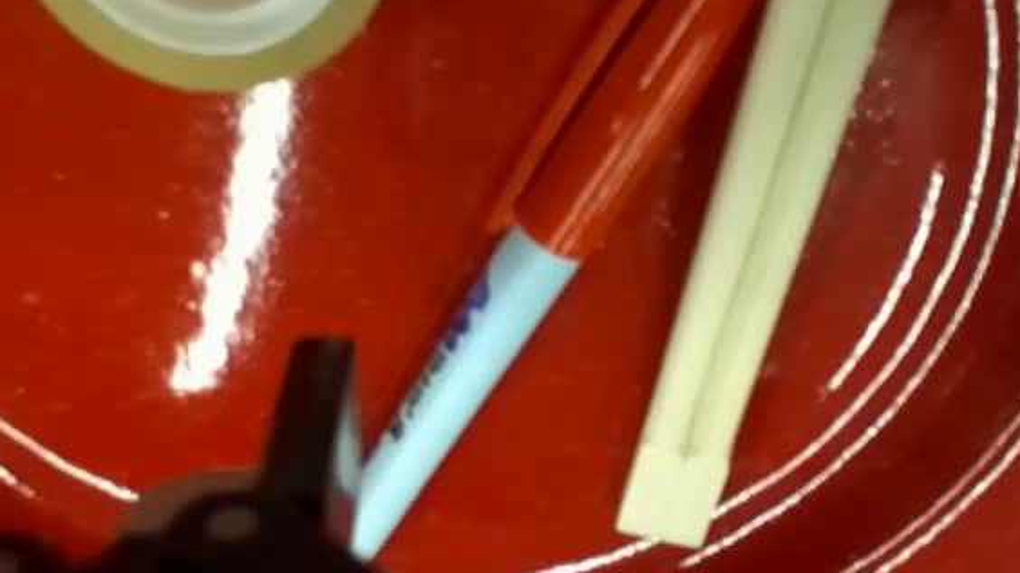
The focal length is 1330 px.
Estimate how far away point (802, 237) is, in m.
0.171
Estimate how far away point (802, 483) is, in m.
0.201
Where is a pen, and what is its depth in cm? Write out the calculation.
Position in the image: (673, 20)
Endpoints: (511, 184), (601, 241)
Apparent size = sqrt((601 - 511)**2 + (241 - 184)**2) = 107 px
Physical size ~ 1.4 cm
Distance from the camera = focal length * physical size / apparent size = 1330 * 1.4 / 107 = 17.4 cm
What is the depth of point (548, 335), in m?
0.191
